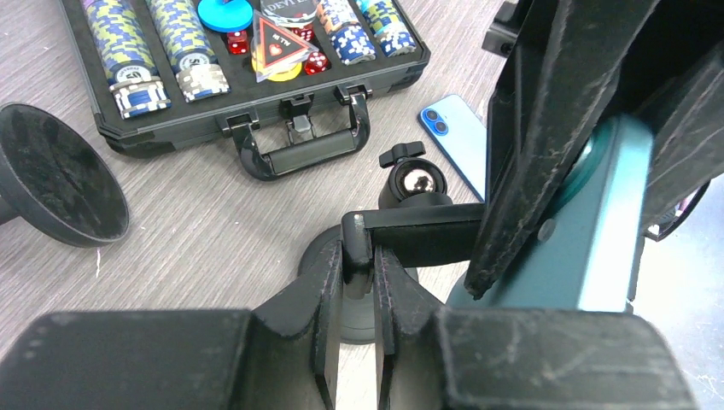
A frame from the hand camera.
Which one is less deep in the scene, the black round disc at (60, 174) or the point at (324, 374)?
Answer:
point at (324, 374)
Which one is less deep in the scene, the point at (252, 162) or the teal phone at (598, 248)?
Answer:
teal phone at (598, 248)
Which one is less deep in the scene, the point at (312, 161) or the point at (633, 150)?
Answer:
point at (633, 150)
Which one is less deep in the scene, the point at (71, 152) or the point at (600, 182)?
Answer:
point at (600, 182)
